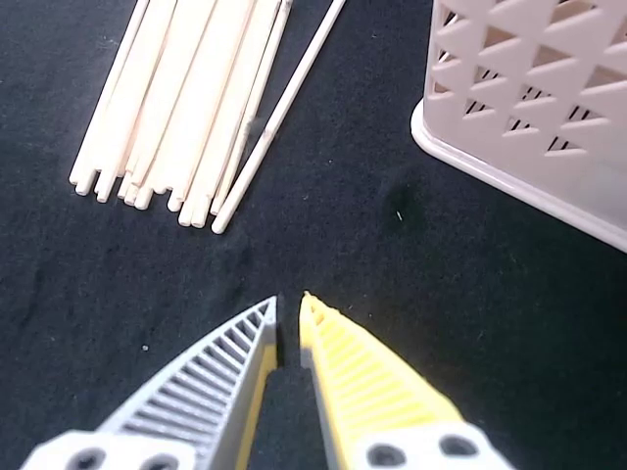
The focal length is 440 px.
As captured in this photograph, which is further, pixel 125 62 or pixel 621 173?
pixel 125 62

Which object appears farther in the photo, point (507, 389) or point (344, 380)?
point (507, 389)

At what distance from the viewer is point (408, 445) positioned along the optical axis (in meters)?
0.070

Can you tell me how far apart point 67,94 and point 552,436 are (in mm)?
261

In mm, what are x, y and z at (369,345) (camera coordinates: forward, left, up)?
(102, -15, -26)

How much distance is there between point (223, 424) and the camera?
80mm

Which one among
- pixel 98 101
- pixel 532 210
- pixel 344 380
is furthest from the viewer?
pixel 98 101

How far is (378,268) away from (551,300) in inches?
2.43

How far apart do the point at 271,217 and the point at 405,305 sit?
65 mm

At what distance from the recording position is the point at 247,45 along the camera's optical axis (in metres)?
0.226

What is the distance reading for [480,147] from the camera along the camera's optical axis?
0.570ft

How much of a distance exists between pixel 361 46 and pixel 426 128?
0.194ft

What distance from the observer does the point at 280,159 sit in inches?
7.83

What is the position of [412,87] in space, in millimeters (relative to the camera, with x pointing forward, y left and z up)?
(204, -50, 65)

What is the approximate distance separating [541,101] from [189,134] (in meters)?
0.146

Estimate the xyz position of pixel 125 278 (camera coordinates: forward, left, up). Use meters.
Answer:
(0.188, 0.074, -0.021)

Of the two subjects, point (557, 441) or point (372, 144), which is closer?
point (557, 441)

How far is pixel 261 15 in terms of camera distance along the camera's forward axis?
0.232 m

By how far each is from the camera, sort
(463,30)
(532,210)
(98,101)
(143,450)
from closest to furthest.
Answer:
1. (143,450)
2. (463,30)
3. (532,210)
4. (98,101)

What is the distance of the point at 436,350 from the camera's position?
0.523ft

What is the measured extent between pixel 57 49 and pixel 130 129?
0.266 ft

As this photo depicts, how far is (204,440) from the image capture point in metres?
0.076

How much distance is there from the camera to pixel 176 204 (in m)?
0.197
